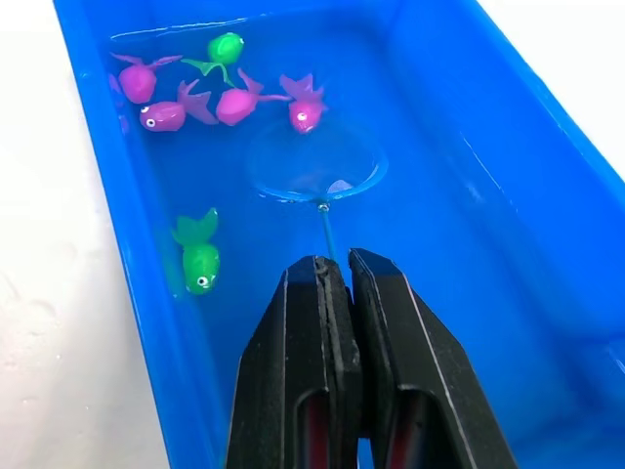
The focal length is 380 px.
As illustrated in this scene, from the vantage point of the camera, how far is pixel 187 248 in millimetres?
168

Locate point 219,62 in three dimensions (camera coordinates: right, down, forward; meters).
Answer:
(-0.052, -0.095, 0.212)

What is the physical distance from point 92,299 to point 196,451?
0.106 meters

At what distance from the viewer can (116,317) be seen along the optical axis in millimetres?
168

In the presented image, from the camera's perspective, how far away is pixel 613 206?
0.154m

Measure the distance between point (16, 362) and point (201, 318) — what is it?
0.078 metres

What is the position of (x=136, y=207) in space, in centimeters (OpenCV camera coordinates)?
(-5.6, -0.8, 12.1)

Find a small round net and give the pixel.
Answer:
(318, 166)

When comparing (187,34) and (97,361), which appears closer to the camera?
(97,361)

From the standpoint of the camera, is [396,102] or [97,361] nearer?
[97,361]

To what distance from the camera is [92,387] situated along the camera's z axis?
0.511 feet

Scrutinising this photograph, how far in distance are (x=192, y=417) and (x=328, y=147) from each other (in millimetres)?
147

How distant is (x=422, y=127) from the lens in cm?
22.0

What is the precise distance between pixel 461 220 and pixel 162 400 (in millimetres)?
164

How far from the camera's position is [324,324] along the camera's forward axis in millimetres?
64

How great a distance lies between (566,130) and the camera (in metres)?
0.164

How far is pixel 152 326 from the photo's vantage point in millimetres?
106
